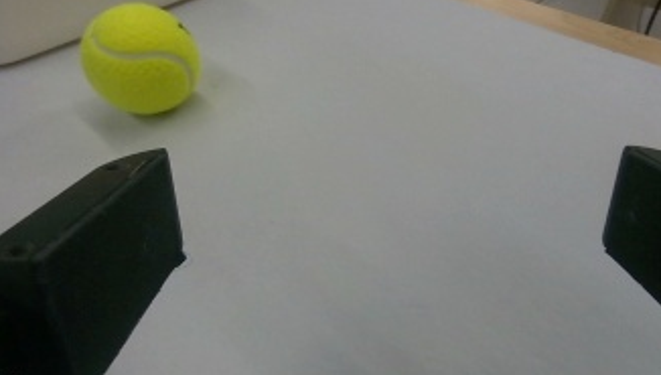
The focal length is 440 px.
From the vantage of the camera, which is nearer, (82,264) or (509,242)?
(82,264)

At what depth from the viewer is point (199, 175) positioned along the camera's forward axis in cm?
25.3

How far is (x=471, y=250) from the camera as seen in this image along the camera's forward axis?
209 mm

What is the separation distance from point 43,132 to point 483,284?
0.903 ft

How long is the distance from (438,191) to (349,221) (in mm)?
53

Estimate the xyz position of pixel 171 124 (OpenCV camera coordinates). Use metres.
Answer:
(-0.101, -0.040, 0.287)

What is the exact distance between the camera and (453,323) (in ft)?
0.60

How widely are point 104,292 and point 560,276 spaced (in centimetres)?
19.0

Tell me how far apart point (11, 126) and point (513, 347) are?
317mm

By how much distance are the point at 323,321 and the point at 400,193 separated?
0.273 ft

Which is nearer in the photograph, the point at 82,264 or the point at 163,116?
the point at 82,264

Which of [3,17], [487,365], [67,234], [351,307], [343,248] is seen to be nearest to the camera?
[67,234]

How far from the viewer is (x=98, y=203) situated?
0.07 meters

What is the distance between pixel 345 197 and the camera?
237 millimetres

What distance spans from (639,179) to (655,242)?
12 mm

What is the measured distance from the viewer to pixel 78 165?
0.26 metres

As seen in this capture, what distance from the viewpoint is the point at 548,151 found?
0.844 feet

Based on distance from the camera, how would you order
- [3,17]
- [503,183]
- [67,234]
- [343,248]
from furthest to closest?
[3,17]
[503,183]
[343,248]
[67,234]

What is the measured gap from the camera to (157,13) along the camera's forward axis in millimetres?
261

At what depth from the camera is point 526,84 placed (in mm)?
310

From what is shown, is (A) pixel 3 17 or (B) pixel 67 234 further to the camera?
(A) pixel 3 17

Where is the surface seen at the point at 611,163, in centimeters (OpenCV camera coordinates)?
(16.5, -1.4, 24.7)

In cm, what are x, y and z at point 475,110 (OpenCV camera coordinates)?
(9.7, -5.2, 28.8)
